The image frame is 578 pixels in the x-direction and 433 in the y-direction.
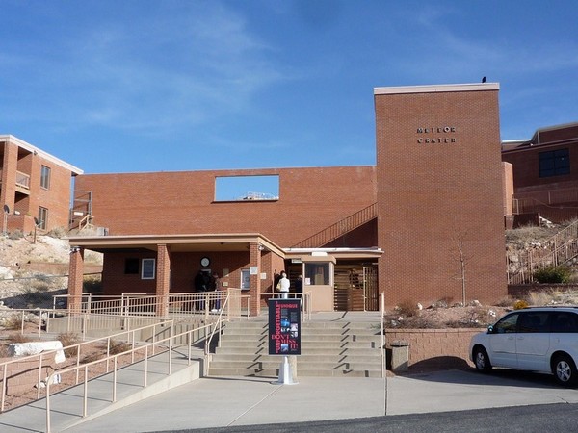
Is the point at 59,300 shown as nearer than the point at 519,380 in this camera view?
No

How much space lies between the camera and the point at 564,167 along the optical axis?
4875cm

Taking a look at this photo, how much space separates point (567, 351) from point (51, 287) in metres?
28.0

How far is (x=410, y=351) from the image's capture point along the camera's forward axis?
18391 mm

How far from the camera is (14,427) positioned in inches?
382

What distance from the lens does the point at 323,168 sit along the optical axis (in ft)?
128

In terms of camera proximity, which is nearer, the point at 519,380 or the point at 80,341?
the point at 519,380

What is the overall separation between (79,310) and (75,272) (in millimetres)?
3886

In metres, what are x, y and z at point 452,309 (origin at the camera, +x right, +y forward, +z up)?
(5.89, 22.91, -3.35)

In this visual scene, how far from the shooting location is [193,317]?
2141cm

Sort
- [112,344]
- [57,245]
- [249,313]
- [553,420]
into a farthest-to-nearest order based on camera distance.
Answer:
[57,245] → [249,313] → [112,344] → [553,420]

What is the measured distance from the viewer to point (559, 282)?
91.1 feet

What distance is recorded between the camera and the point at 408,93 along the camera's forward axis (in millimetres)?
31016

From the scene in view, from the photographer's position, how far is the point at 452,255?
29.8 metres

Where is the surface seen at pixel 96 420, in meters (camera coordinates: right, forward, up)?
(-3.16, 10.45, -3.35)

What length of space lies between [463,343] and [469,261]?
11736 mm

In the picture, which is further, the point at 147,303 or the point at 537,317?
the point at 147,303

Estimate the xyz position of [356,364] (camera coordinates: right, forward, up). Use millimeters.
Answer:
(1822, 17047, -3967)

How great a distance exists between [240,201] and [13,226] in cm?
1626

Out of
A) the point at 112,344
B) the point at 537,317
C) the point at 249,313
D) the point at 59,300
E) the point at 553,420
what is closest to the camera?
the point at 553,420

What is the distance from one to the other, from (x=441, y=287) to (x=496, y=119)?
8.47 meters

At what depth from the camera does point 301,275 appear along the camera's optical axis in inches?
1299

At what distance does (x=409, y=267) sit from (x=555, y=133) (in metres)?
35.3
